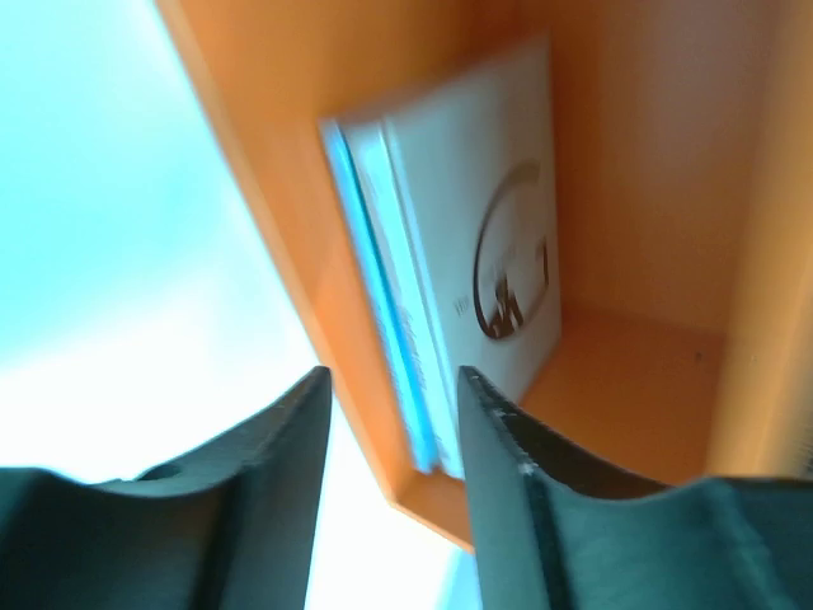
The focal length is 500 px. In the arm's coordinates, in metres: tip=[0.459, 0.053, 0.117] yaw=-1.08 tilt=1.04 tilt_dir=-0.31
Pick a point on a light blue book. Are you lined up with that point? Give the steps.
Light blue book: at (381, 254)
Where the gripper would land if it went straight down: (224, 326)
Error right in the picture ≈ 0.062 m
Error up in the picture ≈ 0.026 m
Picture right, in the arm's axes = (cos(yaw), sin(yaw)) = (cos(-1.08), sin(-1.08)) = (0.471, -0.882)
Picture up, in the arm's axes = (-sin(yaw), cos(yaw)) = (0.882, 0.471)
Move = error right × picture right + error up × picture up = 0.062 × (0.471, -0.882) + 0.026 × (0.882, 0.471) = (0.052, -0.042) m
New position = tip + move = (0.459, 0.053) + (0.052, -0.042) = (0.511, 0.011) m
Distance to move = √(0.052² + (-0.042)²) = 0.067 m
Lined up (within 0.02 m)? 0.067 ≥ 0.02, so no
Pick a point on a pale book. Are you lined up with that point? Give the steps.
Pale book: at (510, 191)
Where the gripper would land if it went straight down: (224, 326)
Error right in the picture ≈ 0.145 m
Error up in the picture ≈ 0.055 m
Picture right, in the arm's axes = (cos(yaw), sin(yaw)) = (cos(-1.08), sin(-1.08)) = (0.471, -0.882)
Picture up, in the arm's axes = (-sin(yaw), cos(yaw)) = (0.882, 0.471)
Move = error right × picture right + error up × picture up = 0.145 × (0.471, -0.882) + 0.055 × (0.882, 0.471) = (0.117, -0.102) m
New position = tip + move = (0.459, 0.053) + (0.117, -0.102) = (0.576, -0.049) m
Distance to move = √(0.117² + (-0.102)²) = 0.155 m
Lined up (within 0.02 m)? 0.155 ≥ 0.02, so no
